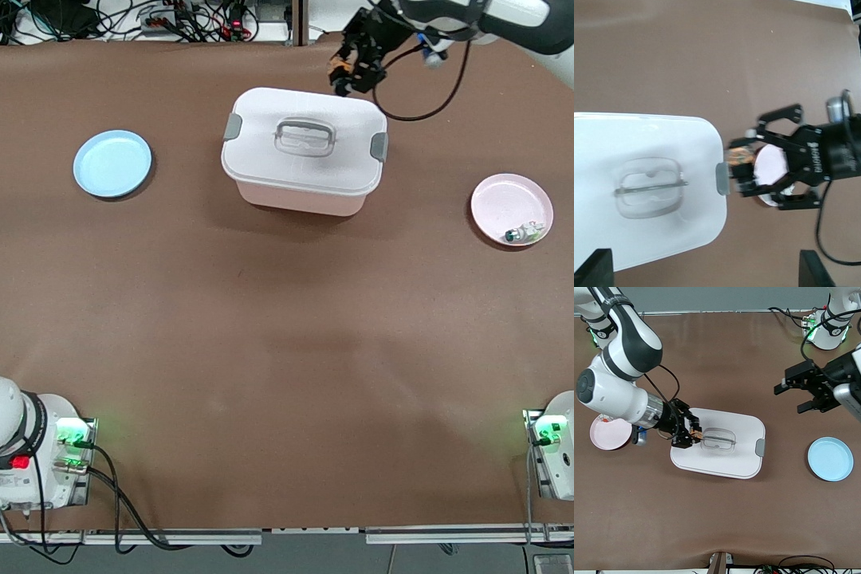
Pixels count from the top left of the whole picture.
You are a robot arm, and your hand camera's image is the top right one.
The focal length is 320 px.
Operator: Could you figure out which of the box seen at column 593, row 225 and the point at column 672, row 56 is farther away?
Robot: the point at column 672, row 56
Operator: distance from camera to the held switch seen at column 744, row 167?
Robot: 44.3 centimeters
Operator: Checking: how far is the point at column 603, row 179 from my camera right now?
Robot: 47.1 centimeters
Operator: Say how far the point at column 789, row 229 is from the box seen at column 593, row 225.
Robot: 68.2 centimeters
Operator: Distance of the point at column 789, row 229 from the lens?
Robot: 98.3 centimeters
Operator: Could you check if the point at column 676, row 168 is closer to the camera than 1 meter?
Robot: yes
